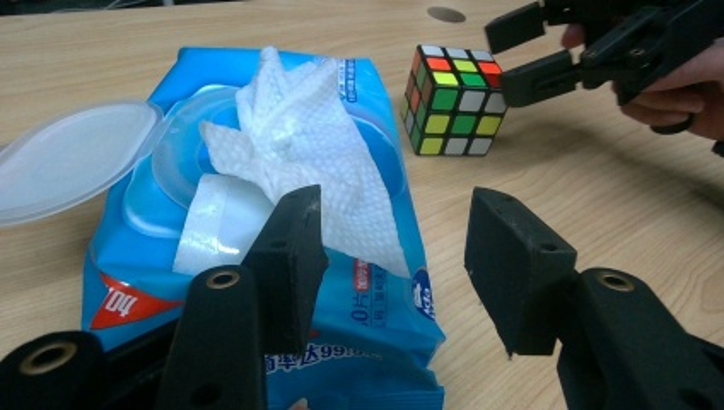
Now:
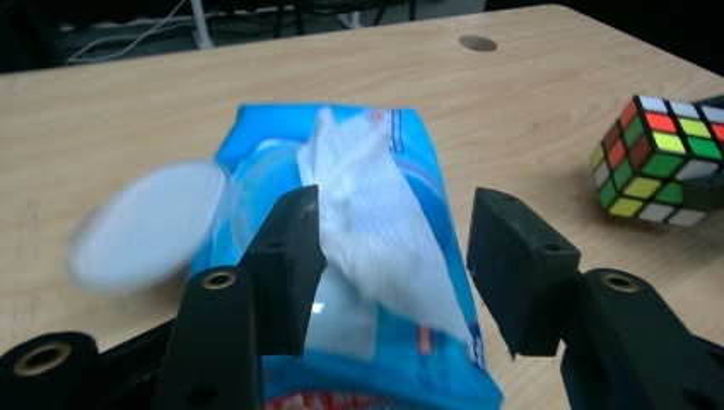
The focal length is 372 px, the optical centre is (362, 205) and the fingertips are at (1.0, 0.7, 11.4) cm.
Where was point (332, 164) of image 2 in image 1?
[274, 103]
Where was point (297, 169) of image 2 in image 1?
[236, 108]
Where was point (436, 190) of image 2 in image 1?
[387, 137]
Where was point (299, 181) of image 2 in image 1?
[237, 121]
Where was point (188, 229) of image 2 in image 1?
[107, 163]
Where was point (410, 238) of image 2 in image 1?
[353, 177]
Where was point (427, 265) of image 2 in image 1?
[370, 205]
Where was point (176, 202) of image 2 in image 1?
[98, 139]
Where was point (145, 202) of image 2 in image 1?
[64, 139]
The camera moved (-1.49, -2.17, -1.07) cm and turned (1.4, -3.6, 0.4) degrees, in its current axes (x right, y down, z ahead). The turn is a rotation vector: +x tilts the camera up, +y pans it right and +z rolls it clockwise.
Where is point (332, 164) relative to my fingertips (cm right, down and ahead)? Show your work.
In image 1: (274, 103)
Lens distortion: small
With the camera's turn undone = (274, 103) rotated by (-1.4, 3.6, -0.4) degrees = (298, 114)
Parallax in y = 114 − 164 = -50 px
Pixels from centre = 114 − 205 = -91 px
Depth = (focal length × move down − pixels from centre × move ahead) ÷ parallax = (372 × (-2.17) − (-91) × (-1.07)) ÷ (-50) = (-807.24 − 97.37) ÷ (-50) = -904.61 ÷ (-50) = 18.1 cm
Right of the camera = (x − centre x) × depth ÷ focal length = (332 − 362) × 18.1 ÷ 372 = -1.5 cm
Down from the camera = (y − centre y) × depth ÷ focal length = (164 − 205) × 18.1 ÷ 372 = -2.0 cm
Offset = (right, down, depth) − fingertips = (-1.5, -2.0, 18.1) − (1.0, 0.7, 11.4) = (-2.5, -2.7, 6.7) cm
Between the fingers? no
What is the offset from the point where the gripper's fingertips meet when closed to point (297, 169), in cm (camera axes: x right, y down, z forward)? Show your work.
In image 1: (236, 108)
Lens distortion: small
With the camera's turn undone = (236, 108) rotated by (-1.4, 3.6, -0.4) degrees = (262, 120)
Parallax in y = 120 − 169 = -49 px
Pixels from centre = 120 − 205 = -85 px
Depth = (focal length × move down − pixels from centre × move ahead) ÷ parallax = (372 × (-2.17) − (-85) × (-1.07)) ÷ (-49) = (-807.24 − 90.95) ÷ (-49) = -898.19 ÷ (-49) = 18.3 cm
Right of the camera = (x − centre x) × depth ÷ focal length = (297 − 362) × 18.3 ÷ 372 = -3.2 cm
Down from the camera = (y − centre y) × depth ÷ focal length = (169 − 205) × 18.3 ÷ 372 = -1.8 cm
Offset = (right, down, depth) − fingertips = (-3.2, -1.8, 18.3) − (1.0, 0.7, 11.4) = (-4.2, -2.5, 6.9) cm
Between the fingers? no
